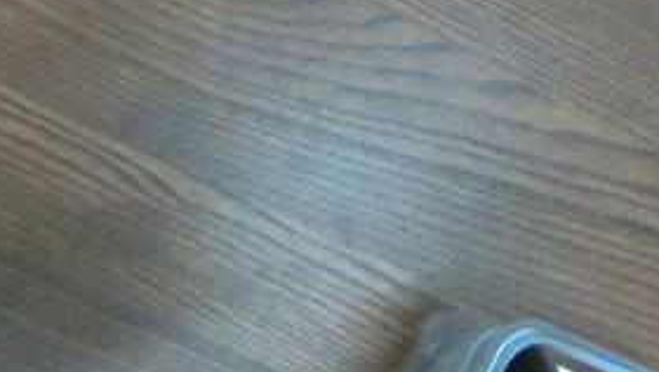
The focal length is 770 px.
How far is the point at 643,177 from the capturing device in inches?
17.00

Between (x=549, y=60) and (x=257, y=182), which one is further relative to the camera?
(x=549, y=60)

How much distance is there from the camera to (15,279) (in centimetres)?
35.8

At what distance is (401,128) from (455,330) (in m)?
0.11

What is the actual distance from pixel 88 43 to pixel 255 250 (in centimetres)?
13.2

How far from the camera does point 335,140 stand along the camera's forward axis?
393 millimetres

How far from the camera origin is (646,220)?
433 millimetres

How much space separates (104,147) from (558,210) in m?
0.24

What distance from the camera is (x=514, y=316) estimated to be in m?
0.42

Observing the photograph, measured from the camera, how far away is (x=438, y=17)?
1.324ft

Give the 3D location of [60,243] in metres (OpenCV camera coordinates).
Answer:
(-0.132, 0.028, 0.363)

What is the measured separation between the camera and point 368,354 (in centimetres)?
39.9

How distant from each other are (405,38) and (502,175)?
0.289 ft

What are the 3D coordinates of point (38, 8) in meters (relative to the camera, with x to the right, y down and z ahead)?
(-0.141, -0.086, 0.358)

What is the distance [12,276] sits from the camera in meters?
0.36

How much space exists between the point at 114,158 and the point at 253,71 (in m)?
0.08

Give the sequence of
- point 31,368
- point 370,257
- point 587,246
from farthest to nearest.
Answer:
point 587,246
point 370,257
point 31,368

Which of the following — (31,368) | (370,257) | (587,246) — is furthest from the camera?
(587,246)

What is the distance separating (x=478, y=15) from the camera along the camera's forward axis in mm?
408

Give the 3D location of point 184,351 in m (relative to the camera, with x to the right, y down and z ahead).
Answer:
(-0.073, 0.082, 0.378)

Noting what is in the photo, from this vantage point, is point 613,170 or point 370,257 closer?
point 370,257

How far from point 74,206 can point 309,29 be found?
0.15 metres

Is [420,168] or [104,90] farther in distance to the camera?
[420,168]
